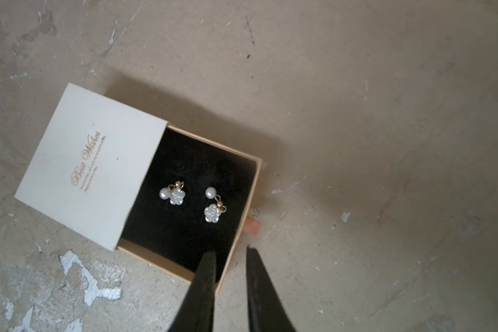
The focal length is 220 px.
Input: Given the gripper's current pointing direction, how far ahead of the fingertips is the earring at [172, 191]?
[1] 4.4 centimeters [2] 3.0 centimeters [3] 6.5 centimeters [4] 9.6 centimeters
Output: [3]
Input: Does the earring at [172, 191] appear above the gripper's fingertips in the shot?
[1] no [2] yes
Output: [2]
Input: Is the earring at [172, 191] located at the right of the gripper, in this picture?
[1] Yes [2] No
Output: [2]
